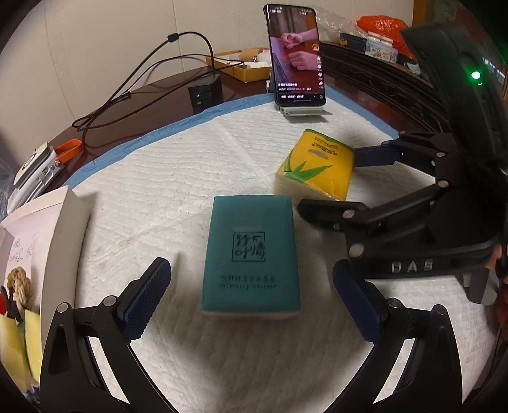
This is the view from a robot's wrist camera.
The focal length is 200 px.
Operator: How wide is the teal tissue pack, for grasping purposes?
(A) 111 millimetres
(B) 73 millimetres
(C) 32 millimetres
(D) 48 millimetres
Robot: D
